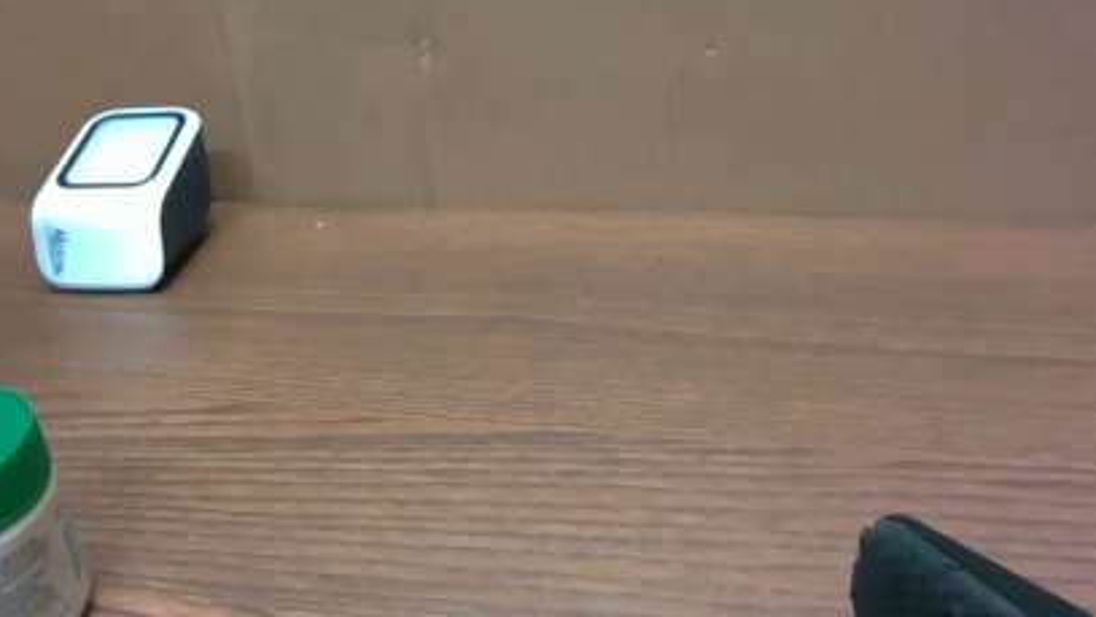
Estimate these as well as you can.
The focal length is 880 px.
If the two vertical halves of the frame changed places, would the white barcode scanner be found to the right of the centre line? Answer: yes
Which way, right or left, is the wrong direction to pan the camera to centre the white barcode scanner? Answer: right
